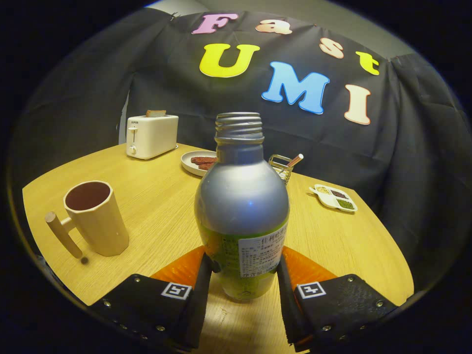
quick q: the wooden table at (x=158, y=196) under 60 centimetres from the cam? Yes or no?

yes

